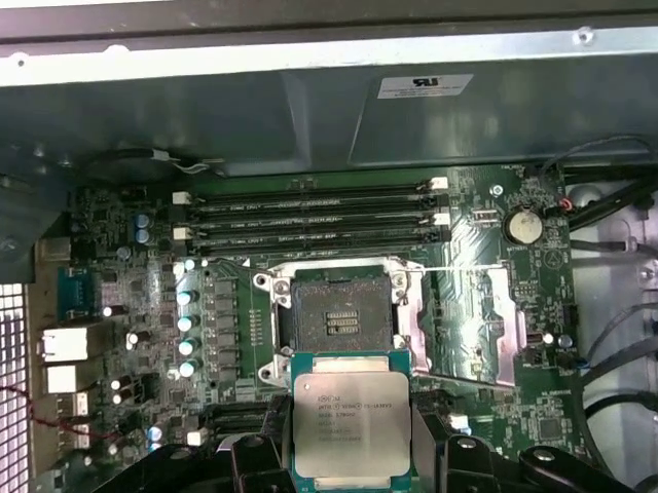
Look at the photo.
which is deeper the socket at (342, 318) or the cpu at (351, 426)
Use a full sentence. Of the socket at (342, 318) and the cpu at (351, 426), the one farther from the camera is the socket.
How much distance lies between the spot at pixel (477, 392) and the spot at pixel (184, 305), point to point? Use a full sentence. The 3D distance between the spot at pixel (477, 392) and the spot at pixel (184, 305) comes to 18.3 cm.
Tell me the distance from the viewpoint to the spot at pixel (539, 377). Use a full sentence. Relative to the camera, the spot at pixel (539, 377) sits at a depth of 24.6 cm.
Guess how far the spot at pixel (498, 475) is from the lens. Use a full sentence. The estimated depth of the spot at pixel (498, 475) from the camera is 10.4 cm.
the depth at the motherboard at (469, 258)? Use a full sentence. The photo places the motherboard at (469, 258) at a depth of 24.8 cm.
